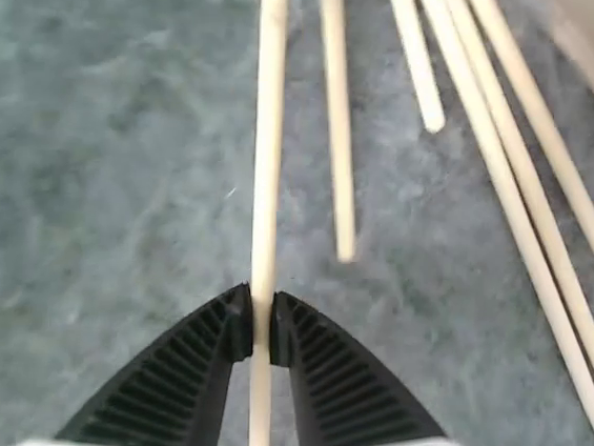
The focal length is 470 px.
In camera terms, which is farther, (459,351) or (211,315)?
(459,351)

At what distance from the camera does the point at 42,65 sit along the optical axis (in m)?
0.137

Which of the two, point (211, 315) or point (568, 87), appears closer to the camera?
point (211, 315)

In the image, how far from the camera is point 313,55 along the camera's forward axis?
138 mm

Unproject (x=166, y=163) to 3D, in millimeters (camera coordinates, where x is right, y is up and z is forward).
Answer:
(-39, 18, 142)

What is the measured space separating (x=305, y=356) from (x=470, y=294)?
2.76 inches

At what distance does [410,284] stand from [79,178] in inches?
4.20

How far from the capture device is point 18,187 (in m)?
0.142

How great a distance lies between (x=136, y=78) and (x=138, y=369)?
0.084 metres

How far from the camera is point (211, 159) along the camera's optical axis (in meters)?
0.142

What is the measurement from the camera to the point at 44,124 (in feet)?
0.457

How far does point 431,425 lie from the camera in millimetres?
87

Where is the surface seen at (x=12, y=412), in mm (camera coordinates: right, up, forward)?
(-92, -61, 153)

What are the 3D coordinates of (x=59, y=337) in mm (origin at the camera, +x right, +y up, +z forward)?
(-75, -36, 149)

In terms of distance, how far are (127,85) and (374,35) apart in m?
0.073

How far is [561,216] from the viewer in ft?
0.486

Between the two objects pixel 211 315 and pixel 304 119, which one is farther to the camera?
pixel 304 119

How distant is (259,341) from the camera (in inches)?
5.26

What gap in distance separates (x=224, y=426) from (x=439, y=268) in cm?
8.7

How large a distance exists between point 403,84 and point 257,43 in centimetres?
4.4

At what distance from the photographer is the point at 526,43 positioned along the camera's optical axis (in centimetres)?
13.8
